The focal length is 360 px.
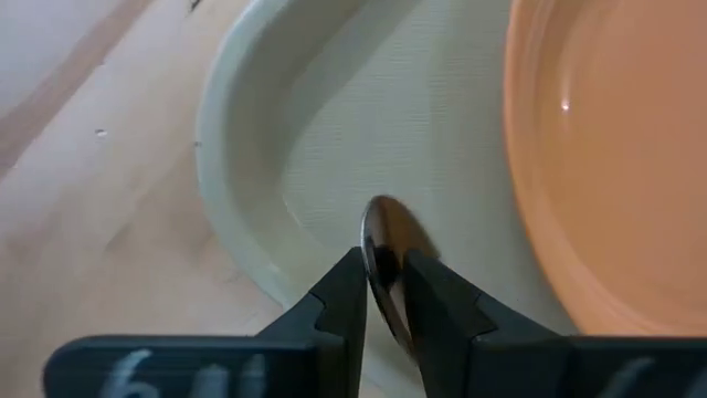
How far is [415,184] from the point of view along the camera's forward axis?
5.57 inches

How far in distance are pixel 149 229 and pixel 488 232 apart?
134 mm

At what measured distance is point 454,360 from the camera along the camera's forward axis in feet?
0.218

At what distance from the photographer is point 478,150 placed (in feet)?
0.468

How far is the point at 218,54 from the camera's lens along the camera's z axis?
114 mm

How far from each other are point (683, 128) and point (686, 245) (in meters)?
0.048

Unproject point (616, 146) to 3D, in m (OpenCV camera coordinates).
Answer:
(0.105, -0.022, 0.142)

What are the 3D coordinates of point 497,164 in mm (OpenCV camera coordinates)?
(57, -15, 143)

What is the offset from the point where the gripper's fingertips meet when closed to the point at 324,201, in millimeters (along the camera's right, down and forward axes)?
(-22, -19, 30)

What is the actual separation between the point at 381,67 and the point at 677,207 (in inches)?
5.29

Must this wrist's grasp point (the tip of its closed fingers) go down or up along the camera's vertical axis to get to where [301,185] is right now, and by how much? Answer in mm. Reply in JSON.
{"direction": "up", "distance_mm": 26}

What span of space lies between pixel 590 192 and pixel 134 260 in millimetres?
184

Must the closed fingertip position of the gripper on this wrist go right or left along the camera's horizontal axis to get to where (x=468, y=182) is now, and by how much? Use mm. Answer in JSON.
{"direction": "right", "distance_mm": 35}

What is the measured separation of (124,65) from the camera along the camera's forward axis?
0.133 metres

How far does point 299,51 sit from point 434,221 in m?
0.082

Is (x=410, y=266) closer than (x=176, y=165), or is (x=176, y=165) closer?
(x=410, y=266)

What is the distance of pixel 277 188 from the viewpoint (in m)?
0.136

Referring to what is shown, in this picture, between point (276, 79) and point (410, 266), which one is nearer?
point (410, 266)

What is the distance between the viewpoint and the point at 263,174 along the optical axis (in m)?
0.132

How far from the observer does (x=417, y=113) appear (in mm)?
140

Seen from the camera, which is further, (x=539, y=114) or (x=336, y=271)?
(x=539, y=114)

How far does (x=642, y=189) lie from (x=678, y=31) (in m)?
0.063

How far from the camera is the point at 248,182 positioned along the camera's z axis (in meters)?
0.125

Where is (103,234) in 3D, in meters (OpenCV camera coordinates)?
(-0.098, 0.013, 0.137)

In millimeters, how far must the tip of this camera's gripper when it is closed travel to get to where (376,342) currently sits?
36
